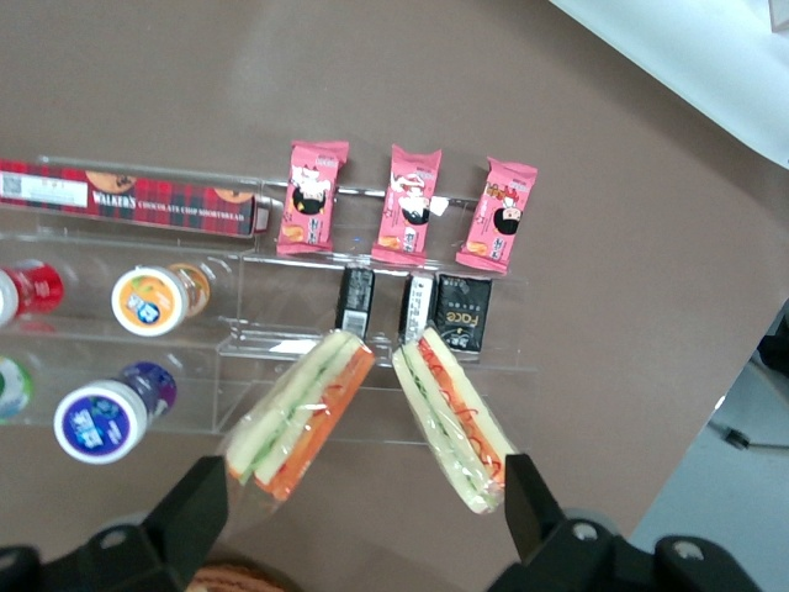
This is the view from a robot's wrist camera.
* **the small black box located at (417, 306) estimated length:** 6.0 cm
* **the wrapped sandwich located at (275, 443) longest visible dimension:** 13.8 cm
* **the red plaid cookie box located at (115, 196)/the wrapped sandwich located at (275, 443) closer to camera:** The wrapped sandwich
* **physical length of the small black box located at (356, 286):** 5.7 cm
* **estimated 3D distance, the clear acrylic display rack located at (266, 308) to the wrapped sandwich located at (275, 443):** 24.3 cm
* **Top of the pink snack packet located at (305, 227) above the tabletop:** 6.8 cm
